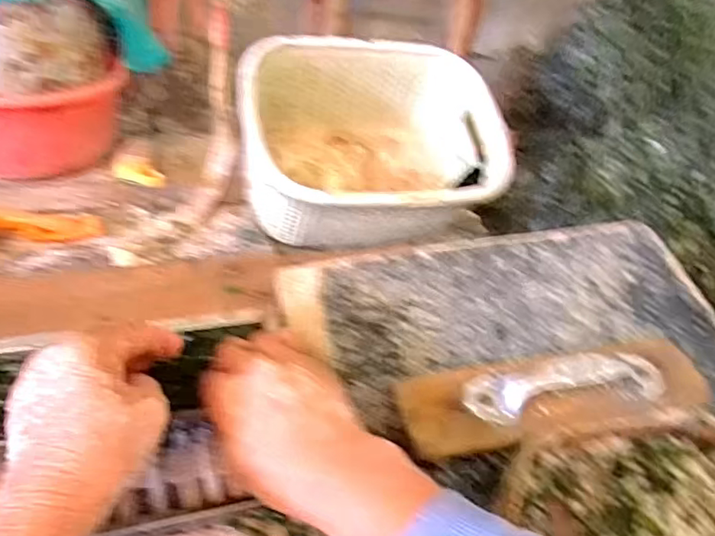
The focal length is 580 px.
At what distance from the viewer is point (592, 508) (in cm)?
34.6

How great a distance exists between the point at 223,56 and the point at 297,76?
79mm

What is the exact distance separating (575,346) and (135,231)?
39.9 centimetres

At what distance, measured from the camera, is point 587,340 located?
436mm

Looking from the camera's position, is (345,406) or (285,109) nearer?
(345,406)

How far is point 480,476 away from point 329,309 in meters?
0.15

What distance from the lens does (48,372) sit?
26.6cm

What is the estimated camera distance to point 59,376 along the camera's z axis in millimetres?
263

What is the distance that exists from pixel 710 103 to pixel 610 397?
1.577ft

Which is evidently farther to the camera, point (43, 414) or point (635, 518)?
point (635, 518)

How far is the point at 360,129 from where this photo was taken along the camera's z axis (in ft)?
2.09

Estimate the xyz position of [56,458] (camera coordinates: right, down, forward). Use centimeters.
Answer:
(-12.9, 8.1, 24.6)

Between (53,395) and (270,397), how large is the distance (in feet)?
0.34

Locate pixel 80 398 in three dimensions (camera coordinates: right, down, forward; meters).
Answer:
(-0.124, 0.059, 0.259)

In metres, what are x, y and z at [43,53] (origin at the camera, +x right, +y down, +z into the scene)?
(-0.263, -0.179, 0.482)

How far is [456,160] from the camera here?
614mm

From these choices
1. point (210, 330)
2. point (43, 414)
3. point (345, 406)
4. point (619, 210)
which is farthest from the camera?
point (619, 210)

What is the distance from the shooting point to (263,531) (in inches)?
13.77

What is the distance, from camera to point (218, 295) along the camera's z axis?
440 mm

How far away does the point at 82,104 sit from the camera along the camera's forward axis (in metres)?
0.52

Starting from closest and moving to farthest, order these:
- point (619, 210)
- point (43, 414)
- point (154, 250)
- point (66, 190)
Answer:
point (43, 414)
point (154, 250)
point (66, 190)
point (619, 210)

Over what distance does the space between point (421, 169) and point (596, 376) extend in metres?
0.36
